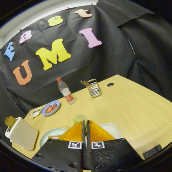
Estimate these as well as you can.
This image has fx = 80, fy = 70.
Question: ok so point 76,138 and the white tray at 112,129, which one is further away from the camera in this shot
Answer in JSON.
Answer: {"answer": "white tray at 112,129"}

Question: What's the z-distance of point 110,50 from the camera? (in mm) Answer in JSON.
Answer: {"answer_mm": 766}

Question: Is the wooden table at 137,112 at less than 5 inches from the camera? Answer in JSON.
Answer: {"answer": false}

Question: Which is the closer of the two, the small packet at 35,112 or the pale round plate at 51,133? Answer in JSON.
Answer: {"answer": "pale round plate"}

